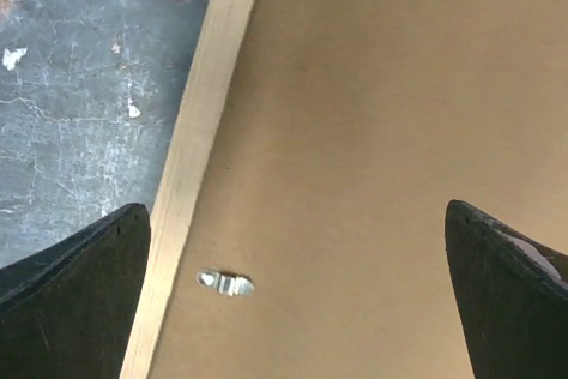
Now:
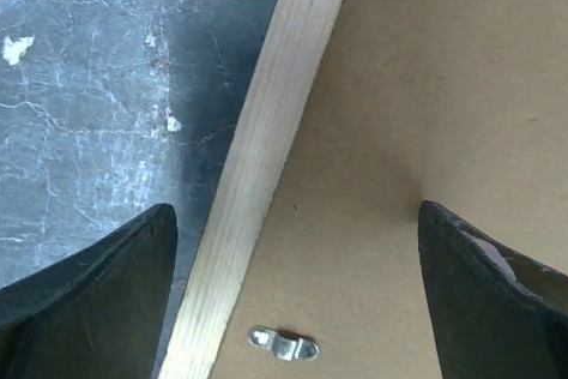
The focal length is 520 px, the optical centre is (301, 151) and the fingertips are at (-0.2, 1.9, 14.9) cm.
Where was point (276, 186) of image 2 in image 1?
[211, 148]
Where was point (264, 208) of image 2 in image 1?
[203, 165]
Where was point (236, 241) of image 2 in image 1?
[183, 193]
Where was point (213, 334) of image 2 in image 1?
[168, 273]
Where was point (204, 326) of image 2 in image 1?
[160, 266]
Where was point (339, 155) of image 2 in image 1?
[257, 125]
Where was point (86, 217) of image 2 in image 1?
[66, 189]
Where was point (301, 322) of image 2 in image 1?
[238, 263]
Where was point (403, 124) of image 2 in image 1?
[303, 101]
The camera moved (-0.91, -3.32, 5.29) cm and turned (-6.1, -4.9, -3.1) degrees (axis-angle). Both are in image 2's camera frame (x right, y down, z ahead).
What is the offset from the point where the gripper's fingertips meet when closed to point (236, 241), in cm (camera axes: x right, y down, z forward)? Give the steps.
In image 1: (183, 193)
Lens distortion: small
Without the rotation = (183, 193) rotated by (6.1, 4.9, 3.1) degrees = (229, 132)
Disparity in y = 132 − 241 = -109 px
Pixels from centre = 132 − 151 = -19 px
Depth = (focal length × move down − pixels from centre × move ahead) / disparity = (520 × (-3.32) − (-19) × 5.29) / (-109) = (-1726.4 − (-100.51)) / (-109) = -1625.89 / (-109) = 14.9 cm
Right of the camera = (x − centre x) × depth / focal length = (236 − 301) × 14.9 / 520 = -1.9 cm
Down from the camera = (y − centre y) × depth / focal length = (241 − 151) × 14.9 / 520 = 2.6 cm
Offset = (right, down, depth) − fingertips = (-1.9, 2.6, 14.9) − (-0.2, 1.9, 14.9) = (-1.7, 0.7, 0.0) cm
Between the fingers? yes
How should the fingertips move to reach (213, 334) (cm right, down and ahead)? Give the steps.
In image 1: (168, 273)
Lens distortion: small
Without the rotation = (168, 273) rotated by (6.1, 4.9, 3.1) degrees = (212, 208)
Disparity in y = 208 − 334 = -126 px
Pixels from centre = 208 − 151 = 57 px
Depth = (focal length × move down − pixels from centre × move ahead) / disparity = (520 × (-3.32) − 57 × 5.29) / (-126) = (-1726.4 − 301.53) / (-126) = -2027.93 / (-126) = 16.1 cm
Right of the camera = (x − centre x) × depth / focal length = (213 − 301) × 16.1 / 520 = -2.7 cm
Down from the camera = (y − centre y) × depth / focal length = (334 − 151) × 16.1 / 520 = 5.7 cm
Offset = (right, down, depth) − fingertips = (-2.7, 5.7, 16.1) − (-0.2, 1.9, 14.9) = (-2.5, 3.8, 1.2) cm
Between the fingers? no
